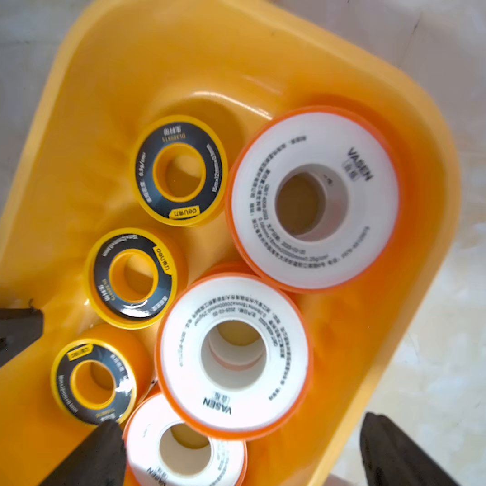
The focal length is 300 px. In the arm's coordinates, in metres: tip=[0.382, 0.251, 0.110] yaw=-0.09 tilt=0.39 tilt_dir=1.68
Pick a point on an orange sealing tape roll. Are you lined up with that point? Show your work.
Orange sealing tape roll: pixel (101, 368)
Where the gripper would land: (255, 369)
Gap right in the picture ≈ -0.096 m
Gap up in the picture ≈ -0.016 m
Picture right, in the arm's axes = (cos(yaw), sin(yaw)) = (cos(-0.09), sin(-0.09)) = (0.996, -0.090)
Picture up, in the arm's axes = (-sin(yaw), cos(yaw)) = (0.090, 0.996)
Move = gap right * picture right + gap up * picture up = -0.096 * (0.996, -0.090) + (-0.016) * (0.090, 0.996) = (-0.097, -0.007) m
Target = tip + move = (0.382, 0.251) + (-0.097, -0.007) = (0.285, 0.244) m
Distance to move = sqrt((-0.097)^2 + (-0.007)^2) = 0.097 m
Lined up (within 0.02 m)? 0.097 >= 0.02, so no
